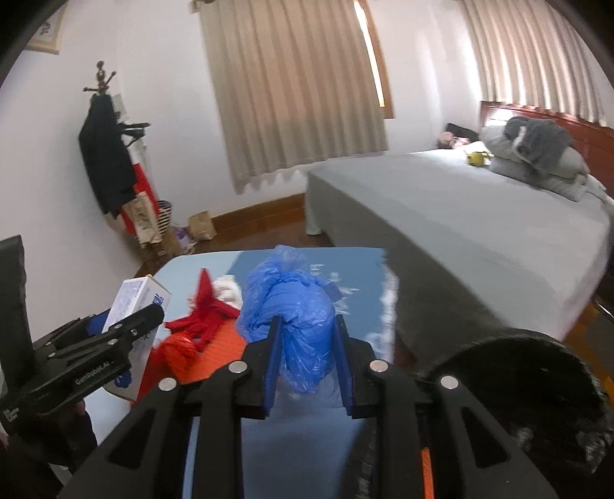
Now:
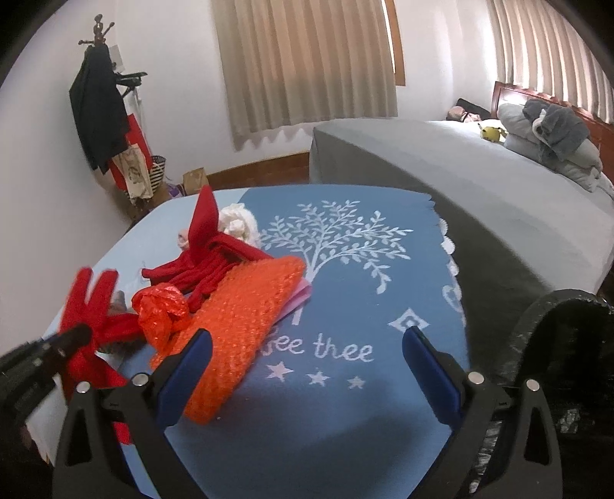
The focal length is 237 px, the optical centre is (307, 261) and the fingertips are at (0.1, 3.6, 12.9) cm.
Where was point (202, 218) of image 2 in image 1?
[203, 291]
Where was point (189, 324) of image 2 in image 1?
[197, 361]
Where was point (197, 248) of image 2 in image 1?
[201, 309]
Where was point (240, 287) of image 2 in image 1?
[230, 337]
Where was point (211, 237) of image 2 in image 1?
[210, 303]
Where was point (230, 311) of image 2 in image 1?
[224, 353]
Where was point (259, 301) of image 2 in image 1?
[240, 348]
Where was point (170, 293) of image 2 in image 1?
[186, 341]
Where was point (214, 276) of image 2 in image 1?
[213, 328]
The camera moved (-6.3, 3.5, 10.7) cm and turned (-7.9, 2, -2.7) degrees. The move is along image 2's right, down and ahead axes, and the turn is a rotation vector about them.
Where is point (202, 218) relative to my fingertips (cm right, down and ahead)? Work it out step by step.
In image 1: (203, 291)
Lens distortion: too large to triangulate
Estimated depth ≈ 21.7 cm
Right of the camera ≈ -10.5 cm
Down from the camera ≈ -4.3 cm
From the fingertips = (right, down, depth) - fingertips = (-10.5, -4.3, 21.7) - (0.1, 3.6, 12.9) = (-10.6, -7.9, 8.8) cm
Between the fingers? no
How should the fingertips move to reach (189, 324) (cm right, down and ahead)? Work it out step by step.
In image 1: (197, 361)
Lens distortion: too large to triangulate
Estimated depth ≈ 18.0 cm
Right of the camera ≈ -10.2 cm
Down from the camera ≈ 5.4 cm
From the fingertips = (right, down, depth) - fingertips = (-10.2, 5.4, 18.0) - (0.1, 3.6, 12.9) = (-10.3, 1.8, 5.1) cm
Between the fingers? no
